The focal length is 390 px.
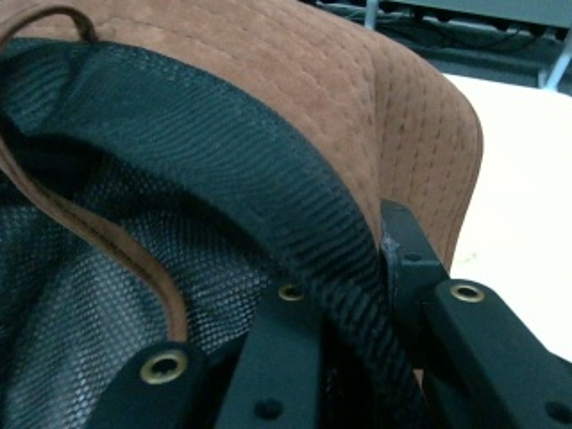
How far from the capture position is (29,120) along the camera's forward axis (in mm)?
101

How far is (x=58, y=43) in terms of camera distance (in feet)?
0.36

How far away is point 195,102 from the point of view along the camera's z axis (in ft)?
0.30

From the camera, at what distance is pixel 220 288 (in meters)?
0.13

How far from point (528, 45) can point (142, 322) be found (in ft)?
6.92

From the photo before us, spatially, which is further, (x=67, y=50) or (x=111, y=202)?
(x=111, y=202)

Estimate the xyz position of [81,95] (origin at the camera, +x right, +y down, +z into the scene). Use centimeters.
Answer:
(-5.0, -2.9, 9.9)

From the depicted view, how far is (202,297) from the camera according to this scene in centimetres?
12.8

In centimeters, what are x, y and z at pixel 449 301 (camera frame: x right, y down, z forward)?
(3.0, 1.6, 6.9)

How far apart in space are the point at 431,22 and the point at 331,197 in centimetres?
214.1

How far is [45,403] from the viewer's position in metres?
0.12

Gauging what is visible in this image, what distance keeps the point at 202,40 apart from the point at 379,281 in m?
0.08

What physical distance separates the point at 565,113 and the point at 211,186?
42.4 centimetres

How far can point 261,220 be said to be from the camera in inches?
3.01

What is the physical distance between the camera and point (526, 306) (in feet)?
0.77

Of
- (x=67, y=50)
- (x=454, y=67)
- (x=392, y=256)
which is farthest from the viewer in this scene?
(x=454, y=67)

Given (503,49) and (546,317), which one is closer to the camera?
(546,317)

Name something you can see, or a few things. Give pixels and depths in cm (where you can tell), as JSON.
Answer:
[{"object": "thin brown cord", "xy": [72, 210]}, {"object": "black band", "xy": [299, 206]}, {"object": "brown brim", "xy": [361, 88], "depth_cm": 12.8}]
